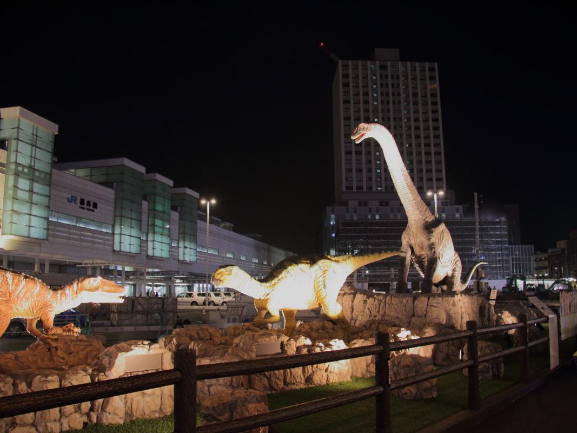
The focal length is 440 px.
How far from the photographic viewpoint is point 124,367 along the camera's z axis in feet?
13.8

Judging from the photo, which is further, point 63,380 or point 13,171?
point 13,171

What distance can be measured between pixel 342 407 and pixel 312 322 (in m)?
3.75

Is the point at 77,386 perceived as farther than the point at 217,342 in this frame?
No

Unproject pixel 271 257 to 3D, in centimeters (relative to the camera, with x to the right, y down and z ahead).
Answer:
(-243, 583, 6351)

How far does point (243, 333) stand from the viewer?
6.22m

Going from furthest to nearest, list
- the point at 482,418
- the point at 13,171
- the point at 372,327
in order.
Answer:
the point at 13,171, the point at 372,327, the point at 482,418

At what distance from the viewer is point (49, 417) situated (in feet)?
11.9

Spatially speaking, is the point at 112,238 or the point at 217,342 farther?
the point at 112,238

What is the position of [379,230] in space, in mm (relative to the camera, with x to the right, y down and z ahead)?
(11251, 1695, 54214)

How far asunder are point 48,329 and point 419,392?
397 centimetres

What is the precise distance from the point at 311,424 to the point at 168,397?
1387mm

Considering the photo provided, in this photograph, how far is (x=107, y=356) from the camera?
436 centimetres

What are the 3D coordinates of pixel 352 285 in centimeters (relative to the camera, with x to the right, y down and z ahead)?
(150, 161, 1034)

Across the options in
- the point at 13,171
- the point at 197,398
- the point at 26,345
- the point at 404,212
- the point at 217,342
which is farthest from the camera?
the point at 404,212

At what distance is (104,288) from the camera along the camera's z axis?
5061 mm

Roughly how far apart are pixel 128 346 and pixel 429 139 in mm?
71661

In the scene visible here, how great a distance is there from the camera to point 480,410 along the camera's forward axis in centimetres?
390

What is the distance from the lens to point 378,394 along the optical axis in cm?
289

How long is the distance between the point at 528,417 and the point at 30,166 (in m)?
23.4

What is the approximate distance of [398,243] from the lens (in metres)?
53.8

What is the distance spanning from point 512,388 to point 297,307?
2.99 metres

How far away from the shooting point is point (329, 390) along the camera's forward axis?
16.7ft
